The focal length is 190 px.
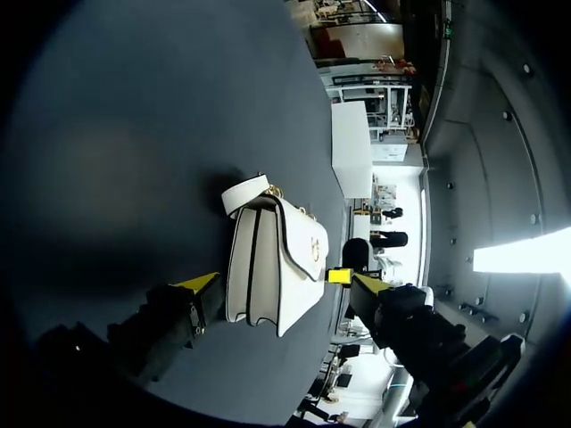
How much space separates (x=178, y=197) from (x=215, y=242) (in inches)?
2.27

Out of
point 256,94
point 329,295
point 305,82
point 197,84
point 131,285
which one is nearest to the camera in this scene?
point 131,285

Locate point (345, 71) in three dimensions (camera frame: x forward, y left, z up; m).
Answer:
(2.916, -1.232, 2.865)

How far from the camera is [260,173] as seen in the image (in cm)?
23.3

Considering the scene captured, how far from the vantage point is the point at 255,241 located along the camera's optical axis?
17.5 centimetres

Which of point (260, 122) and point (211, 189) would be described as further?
point (260, 122)

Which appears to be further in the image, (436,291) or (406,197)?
(406,197)

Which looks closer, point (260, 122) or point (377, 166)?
point (260, 122)

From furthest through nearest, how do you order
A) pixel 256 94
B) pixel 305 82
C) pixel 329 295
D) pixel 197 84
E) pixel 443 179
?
1. pixel 443 179
2. pixel 329 295
3. pixel 305 82
4. pixel 256 94
5. pixel 197 84

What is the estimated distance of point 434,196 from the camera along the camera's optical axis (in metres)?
4.630

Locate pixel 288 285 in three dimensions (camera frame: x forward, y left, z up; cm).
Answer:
(17.1, -0.3, -7.0)

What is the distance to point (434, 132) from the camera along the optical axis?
3.915 meters

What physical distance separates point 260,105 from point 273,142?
5.8 cm

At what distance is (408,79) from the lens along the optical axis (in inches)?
103.32

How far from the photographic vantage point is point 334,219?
69.5cm

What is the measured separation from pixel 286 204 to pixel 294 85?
0.294m

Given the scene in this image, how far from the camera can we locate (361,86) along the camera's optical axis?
2.822 meters

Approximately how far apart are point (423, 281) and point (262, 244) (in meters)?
6.394

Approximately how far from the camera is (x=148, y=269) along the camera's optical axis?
0.335ft

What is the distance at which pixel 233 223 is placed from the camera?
0.621 feet

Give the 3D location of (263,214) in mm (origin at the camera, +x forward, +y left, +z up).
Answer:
(181, 21, -2)

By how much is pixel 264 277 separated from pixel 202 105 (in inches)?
6.57

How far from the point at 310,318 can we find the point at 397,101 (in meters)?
4.566
